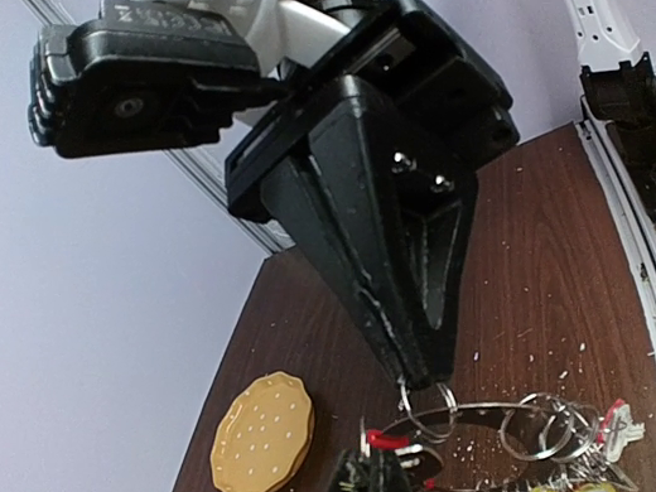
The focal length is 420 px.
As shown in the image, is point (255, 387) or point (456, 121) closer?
point (456, 121)

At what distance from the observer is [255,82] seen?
10.0cm

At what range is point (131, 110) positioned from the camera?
86 mm

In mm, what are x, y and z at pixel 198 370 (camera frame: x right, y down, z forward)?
(-244, 230, 746)

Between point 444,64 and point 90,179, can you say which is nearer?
point 444,64

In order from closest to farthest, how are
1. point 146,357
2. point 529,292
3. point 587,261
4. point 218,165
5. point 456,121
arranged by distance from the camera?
point 456,121
point 587,261
point 529,292
point 146,357
point 218,165

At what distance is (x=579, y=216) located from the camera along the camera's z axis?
44.5 centimetres

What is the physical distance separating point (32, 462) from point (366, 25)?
68.6cm

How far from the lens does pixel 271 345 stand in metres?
0.703

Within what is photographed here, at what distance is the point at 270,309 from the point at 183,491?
1.203 ft

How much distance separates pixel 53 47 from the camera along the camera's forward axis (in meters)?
0.067

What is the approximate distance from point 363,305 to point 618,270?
379mm

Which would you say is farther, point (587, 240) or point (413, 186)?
point (587, 240)

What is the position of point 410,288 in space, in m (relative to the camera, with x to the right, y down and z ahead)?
(0.022, 0.011, 0.112)

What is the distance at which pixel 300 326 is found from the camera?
0.686 m

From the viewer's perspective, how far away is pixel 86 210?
684 millimetres

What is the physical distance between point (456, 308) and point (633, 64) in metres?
0.370

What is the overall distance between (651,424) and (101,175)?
882 mm

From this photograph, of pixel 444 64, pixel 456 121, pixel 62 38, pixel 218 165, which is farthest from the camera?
pixel 218 165

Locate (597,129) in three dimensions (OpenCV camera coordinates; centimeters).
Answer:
(38.8, -17.2, 51.4)

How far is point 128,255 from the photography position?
2.374 feet

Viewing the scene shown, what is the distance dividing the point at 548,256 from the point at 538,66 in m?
0.313

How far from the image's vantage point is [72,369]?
57.4 cm
